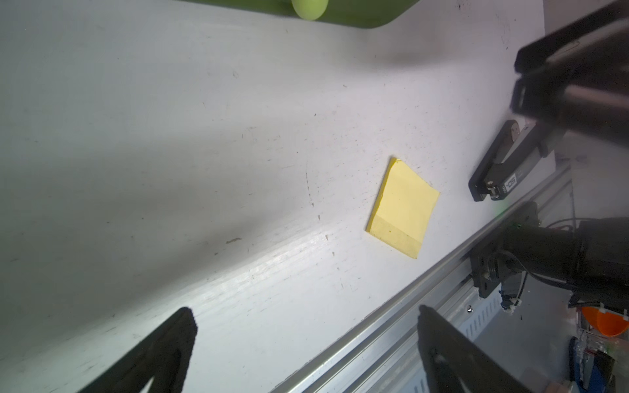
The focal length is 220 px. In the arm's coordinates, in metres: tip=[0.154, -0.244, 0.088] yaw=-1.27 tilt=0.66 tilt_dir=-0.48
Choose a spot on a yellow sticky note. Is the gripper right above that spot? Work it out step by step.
Yellow sticky note: pixel (407, 197)
Spot straight below the gripper: (260, 264)
Error right in the picture: about 0.157 m
Error up in the picture: about 0.044 m
Picture right, in the arm's axes = (cos(yaw), sin(yaw)) = (cos(-1.27), sin(-1.27)) = (0.296, -0.955)
Picture up, in the arm's axes = (-sin(yaw), cos(yaw)) = (0.955, 0.296)
Move = error right * picture right + error up * picture up = 0.157 * (0.296, -0.955) + 0.044 * (0.955, 0.296) = (0.088, -0.137) m
New position = tip + move = (0.154, -0.244) + (0.088, -0.137) = (0.242, -0.381) m
Distance to move = sqrt(0.088^2 + (-0.137)^2) = 0.163 m
Lined up (within 0.02 m)? 0.163 >= 0.02, so no
